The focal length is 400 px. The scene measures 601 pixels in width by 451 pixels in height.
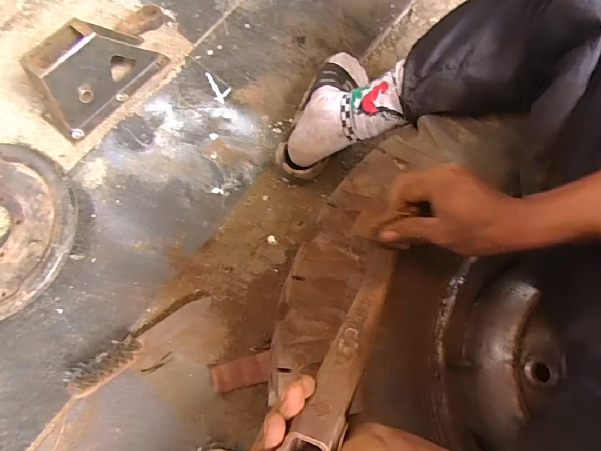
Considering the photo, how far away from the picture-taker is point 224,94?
0.744m

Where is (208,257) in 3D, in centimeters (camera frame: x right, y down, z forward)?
(-15.0, 5.2, 65.3)

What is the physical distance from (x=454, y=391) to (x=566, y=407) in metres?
0.136

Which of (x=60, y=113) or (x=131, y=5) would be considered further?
(x=131, y=5)

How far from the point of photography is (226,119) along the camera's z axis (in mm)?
730

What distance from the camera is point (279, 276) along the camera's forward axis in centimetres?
65.5

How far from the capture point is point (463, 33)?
0.467 metres

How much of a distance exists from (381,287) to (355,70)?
0.470m

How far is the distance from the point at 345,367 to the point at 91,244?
52.7cm

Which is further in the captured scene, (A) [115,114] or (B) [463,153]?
(A) [115,114]

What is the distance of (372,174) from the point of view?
20.26 inches

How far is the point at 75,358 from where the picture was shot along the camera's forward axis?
1.941 ft

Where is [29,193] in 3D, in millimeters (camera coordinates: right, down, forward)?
(-434, -51, 645)

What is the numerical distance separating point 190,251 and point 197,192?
0.335 feet

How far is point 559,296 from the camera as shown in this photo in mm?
423

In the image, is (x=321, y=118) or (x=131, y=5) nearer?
(x=321, y=118)

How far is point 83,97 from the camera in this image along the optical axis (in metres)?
0.677

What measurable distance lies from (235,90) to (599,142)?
56.8 centimetres

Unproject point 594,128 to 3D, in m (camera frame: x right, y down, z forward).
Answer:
(0.297, -0.097, 0.406)

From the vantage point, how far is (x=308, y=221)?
68.0cm

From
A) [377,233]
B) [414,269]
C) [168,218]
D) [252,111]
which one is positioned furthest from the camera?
[252,111]

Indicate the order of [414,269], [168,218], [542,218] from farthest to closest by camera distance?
[168,218]
[414,269]
[542,218]

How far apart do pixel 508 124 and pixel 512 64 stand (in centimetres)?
7.7
